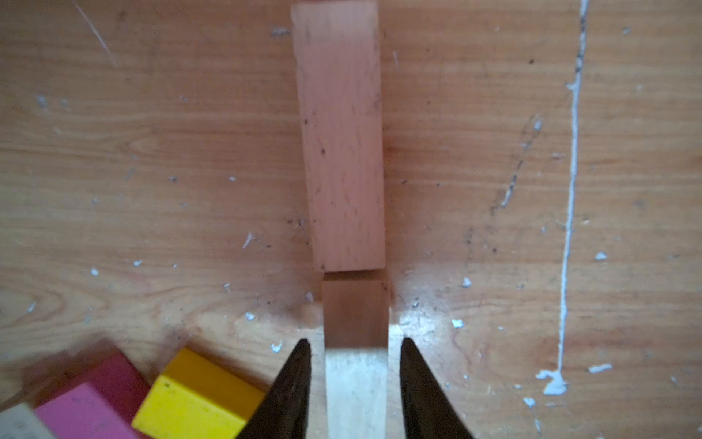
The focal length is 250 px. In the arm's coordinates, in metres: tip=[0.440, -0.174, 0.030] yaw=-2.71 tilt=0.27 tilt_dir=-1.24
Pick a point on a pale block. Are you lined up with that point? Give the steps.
Pale block: pixel (354, 315)
Going straight down, the gripper lands at: (355, 351)
Gap right in the picture ≈ 0.000 m
Gap up in the picture ≈ 0.021 m
Picture right, in the arm's axes = (cos(yaw), sin(yaw)) = (cos(-2.71), sin(-2.71)) = (-0.908, -0.418)
Picture up, in the arm's axes = (-sin(yaw), cos(yaw)) = (0.418, -0.908)
Move = gap right · picture right + gap up · picture up = 0.000 · (-0.908, -0.418) + 0.021 · (0.418, -0.908) = (0.009, -0.019) m
Target = tip + move = (0.440, -0.174) + (0.009, -0.019) = (0.449, -0.193) m
Distance to move = √(0.009² + (-0.019)²) = 0.021 m
Lined up (within 0.02 m)? 0.021 ≥ 0.02, so no
